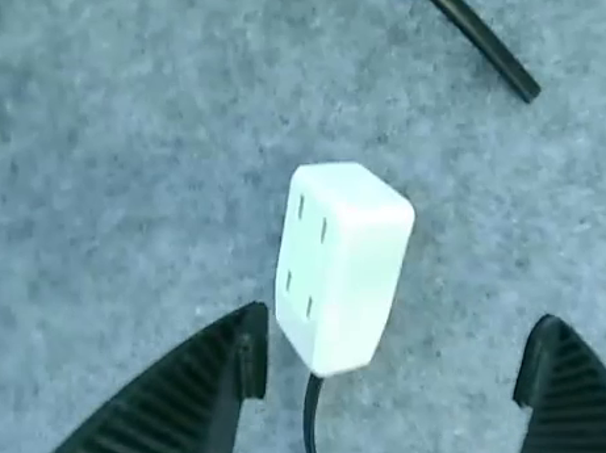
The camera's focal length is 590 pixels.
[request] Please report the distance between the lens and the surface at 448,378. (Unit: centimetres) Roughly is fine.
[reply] 18 cm.
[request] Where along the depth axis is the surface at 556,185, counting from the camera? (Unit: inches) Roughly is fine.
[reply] 6 in.
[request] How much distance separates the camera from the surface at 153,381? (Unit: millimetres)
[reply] 102 mm.
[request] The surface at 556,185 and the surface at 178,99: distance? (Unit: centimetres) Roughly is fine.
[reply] 10 cm.
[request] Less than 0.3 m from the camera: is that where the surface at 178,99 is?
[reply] Yes.
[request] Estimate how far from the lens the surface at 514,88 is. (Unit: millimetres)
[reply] 147 mm.
